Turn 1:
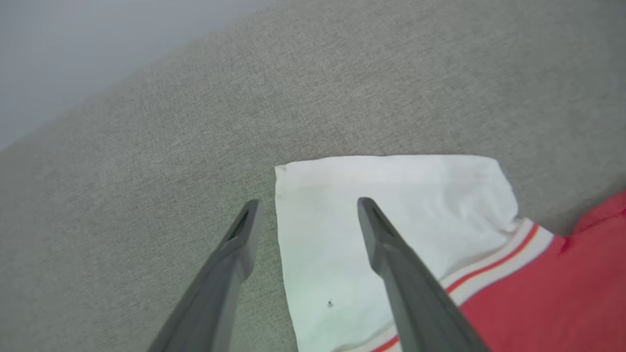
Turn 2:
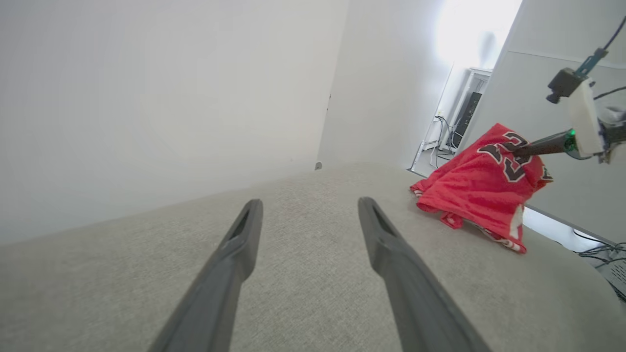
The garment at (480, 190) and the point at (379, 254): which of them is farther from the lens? The garment at (480, 190)
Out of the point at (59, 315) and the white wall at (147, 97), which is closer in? The point at (59, 315)
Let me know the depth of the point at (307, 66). About 577 millimeters
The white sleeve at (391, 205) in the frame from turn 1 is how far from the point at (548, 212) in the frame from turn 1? About 105 millimeters
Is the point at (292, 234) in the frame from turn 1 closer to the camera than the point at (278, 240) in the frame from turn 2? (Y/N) Y
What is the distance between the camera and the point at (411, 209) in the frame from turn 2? About 383 millimeters
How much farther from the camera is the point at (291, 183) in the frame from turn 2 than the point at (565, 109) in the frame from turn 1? 235 millimeters
